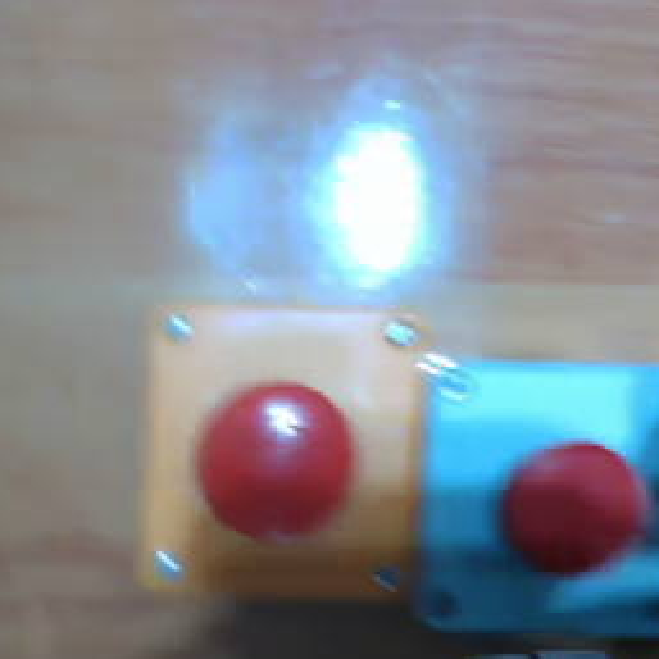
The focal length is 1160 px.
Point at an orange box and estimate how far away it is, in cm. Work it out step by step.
Location: (344, 352)
Edge pixels: (275, 595), (288, 308)
Apparent span = √((288 - 275)² + (595 - 308)²) = 287 px
Real span ≈ 7.5 cm
Depth = focal length · real span / apparent span = 1160 · 7.5 / 287 = 30.3 cm
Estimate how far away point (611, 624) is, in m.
0.305
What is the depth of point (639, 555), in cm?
30.3
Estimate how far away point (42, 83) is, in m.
0.357
